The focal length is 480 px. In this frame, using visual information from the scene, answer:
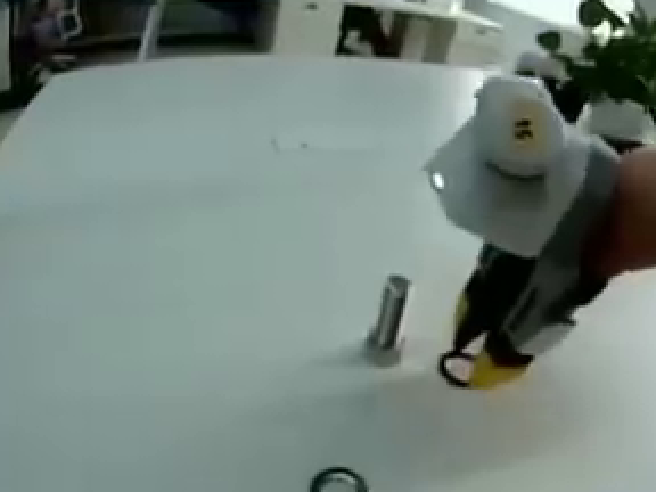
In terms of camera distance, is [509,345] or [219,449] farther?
[219,449]

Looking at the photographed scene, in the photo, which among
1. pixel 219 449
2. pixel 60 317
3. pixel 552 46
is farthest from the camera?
pixel 552 46

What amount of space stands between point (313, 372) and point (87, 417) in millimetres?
169

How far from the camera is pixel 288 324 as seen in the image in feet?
1.25

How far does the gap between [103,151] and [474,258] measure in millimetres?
521

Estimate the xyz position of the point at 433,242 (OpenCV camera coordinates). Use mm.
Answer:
(111, -4, 501)

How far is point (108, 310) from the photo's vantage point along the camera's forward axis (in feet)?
1.24

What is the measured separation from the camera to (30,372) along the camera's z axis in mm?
316

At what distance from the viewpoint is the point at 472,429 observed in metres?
0.31

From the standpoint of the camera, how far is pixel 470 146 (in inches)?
7.53

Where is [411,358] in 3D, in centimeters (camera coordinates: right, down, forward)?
(6.3, 8.6, 36.0)

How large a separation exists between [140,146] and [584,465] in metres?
0.65

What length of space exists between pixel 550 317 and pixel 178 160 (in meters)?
0.51

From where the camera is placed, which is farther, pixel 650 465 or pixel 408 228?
pixel 408 228

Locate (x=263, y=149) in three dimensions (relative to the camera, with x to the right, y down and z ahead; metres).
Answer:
(-0.092, -0.134, 0.657)

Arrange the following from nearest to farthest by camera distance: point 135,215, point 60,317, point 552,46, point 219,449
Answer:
point 219,449, point 60,317, point 135,215, point 552,46

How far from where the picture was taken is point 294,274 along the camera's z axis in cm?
43.5

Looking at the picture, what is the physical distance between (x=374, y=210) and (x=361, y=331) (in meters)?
0.20

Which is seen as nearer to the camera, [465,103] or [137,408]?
[137,408]

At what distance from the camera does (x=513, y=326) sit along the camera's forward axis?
25.2 centimetres

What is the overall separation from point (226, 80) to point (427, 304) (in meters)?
0.71

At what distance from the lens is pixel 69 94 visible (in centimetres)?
85.8

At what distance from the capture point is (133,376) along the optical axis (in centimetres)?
32.4
